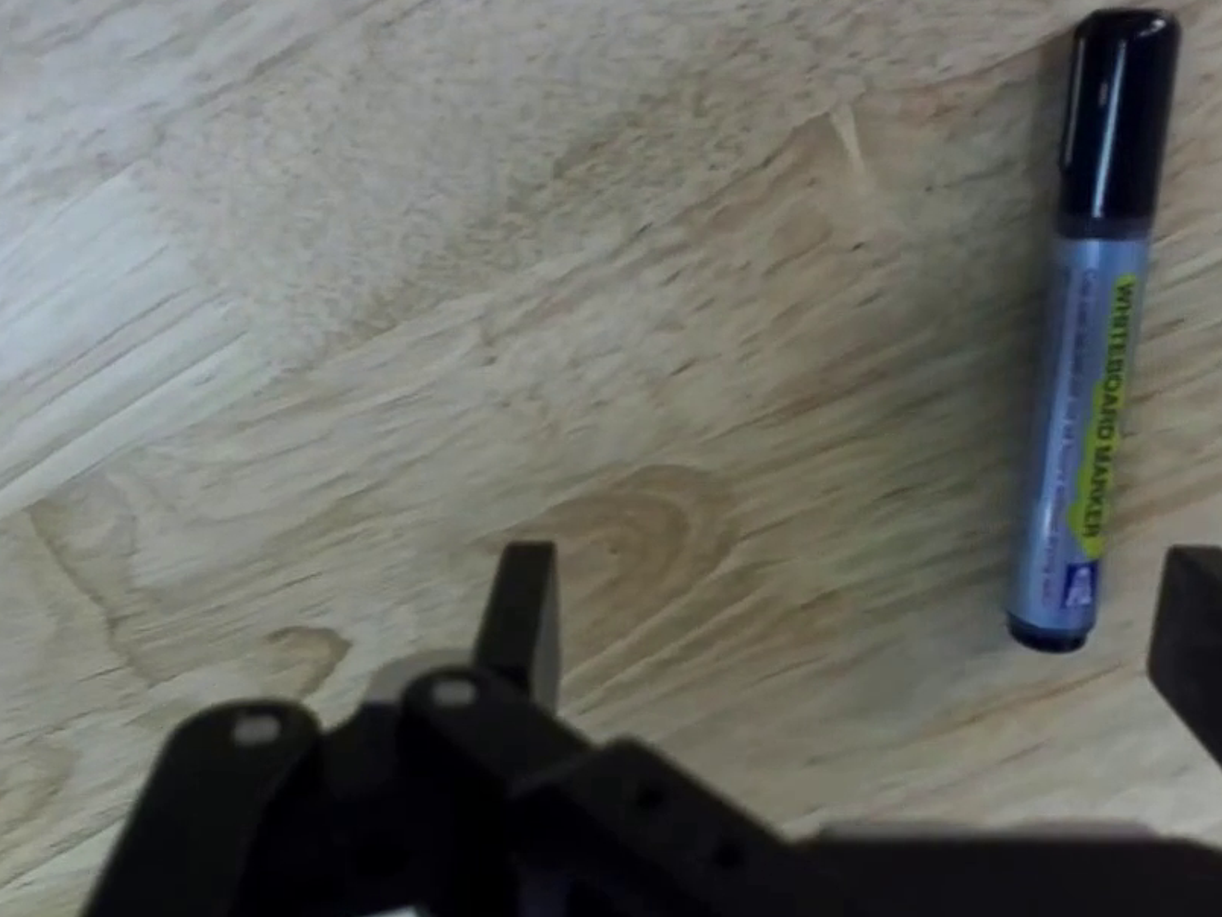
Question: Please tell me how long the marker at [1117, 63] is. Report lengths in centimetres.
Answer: The length of the marker at [1117, 63] is about 12.6 centimetres.

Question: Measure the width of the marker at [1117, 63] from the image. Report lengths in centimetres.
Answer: The real-world width of the marker at [1117, 63] is close to 1.7 centimetres.

